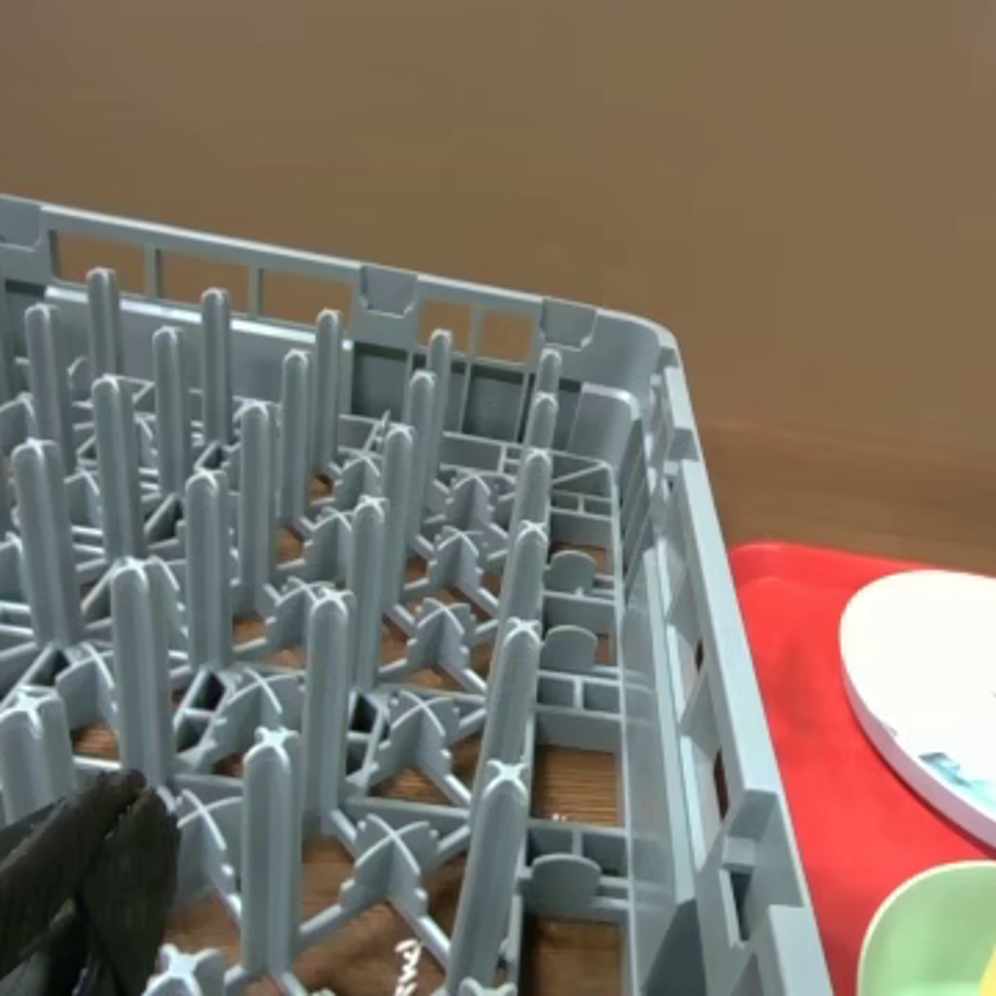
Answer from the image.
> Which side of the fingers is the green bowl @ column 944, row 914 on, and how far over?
4.0 in to the right.
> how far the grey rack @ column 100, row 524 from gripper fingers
Approximately 13.7 in.
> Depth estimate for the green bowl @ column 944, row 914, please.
Approximately 10.4 in.
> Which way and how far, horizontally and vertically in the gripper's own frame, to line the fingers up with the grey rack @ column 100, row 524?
8.3 in to the left, 3.9 in down.
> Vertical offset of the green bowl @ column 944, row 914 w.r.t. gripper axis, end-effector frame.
6.1 in down.
